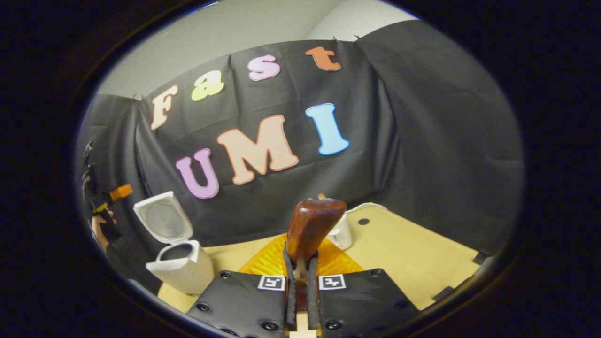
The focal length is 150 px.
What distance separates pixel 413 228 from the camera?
432 millimetres

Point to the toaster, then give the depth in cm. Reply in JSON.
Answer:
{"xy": [342, 234], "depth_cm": 44.8}

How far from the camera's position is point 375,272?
0.197ft

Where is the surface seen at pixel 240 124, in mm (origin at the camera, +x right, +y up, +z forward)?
(-317, 286, 714)

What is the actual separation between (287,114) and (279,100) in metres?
0.108

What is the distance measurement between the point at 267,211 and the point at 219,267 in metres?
0.441

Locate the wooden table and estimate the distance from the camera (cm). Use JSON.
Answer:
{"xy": [413, 249], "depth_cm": 34.0}

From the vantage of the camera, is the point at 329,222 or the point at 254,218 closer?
the point at 329,222

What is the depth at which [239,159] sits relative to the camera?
732mm

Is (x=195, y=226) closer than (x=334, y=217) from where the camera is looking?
No

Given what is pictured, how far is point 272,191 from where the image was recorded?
30.54 inches

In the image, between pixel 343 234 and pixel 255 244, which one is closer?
pixel 343 234

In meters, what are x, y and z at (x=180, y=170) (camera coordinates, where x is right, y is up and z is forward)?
(-0.685, 0.013, 0.663)

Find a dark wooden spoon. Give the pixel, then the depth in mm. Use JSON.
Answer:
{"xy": [311, 225], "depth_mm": 77}

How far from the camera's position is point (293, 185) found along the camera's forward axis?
77.9 cm

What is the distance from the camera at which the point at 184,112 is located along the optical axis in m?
0.628

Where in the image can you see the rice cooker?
[182,272]

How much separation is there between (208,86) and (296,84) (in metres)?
0.535

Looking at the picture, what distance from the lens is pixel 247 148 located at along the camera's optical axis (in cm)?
73.0

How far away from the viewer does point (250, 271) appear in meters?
0.070

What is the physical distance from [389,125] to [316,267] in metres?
0.921
